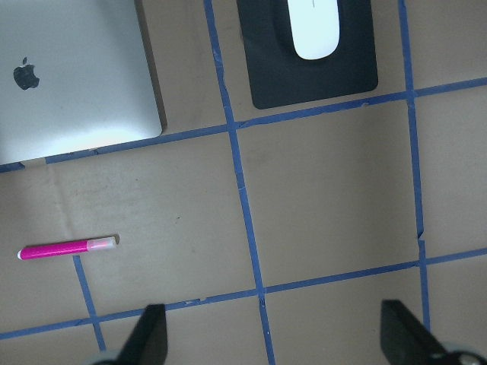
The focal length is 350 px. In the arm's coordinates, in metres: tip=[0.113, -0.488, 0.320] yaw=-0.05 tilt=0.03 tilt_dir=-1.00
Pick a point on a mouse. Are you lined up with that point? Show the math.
Mouse: at (313, 18)
Where the gripper would land: (250, 192)
Gap right in the picture ≈ 0.082 m
Gap up in the picture ≈ 0.217 m
Picture right, in the arm's axes = (cos(yaw), sin(yaw)) = (cos(-0.05), sin(-0.05)) = (0.999, -0.050)
Picture up, in the arm's axes = (-sin(yaw), cos(yaw)) = (0.050, 0.999)
Move = gap right × picture right + gap up × picture up = 0.082 × (0.999, -0.050) + 0.217 × (0.050, 0.999) = (0.093, 0.213) m
Target = tip + move = (0.113, -0.488) + (0.093, 0.213) = (0.206, -0.275) m
Length of the move = √(0.093² + 0.213²) = 0.232 m
Lined up (within 0.02 m)? 0.232 ≥ 0.02, so no
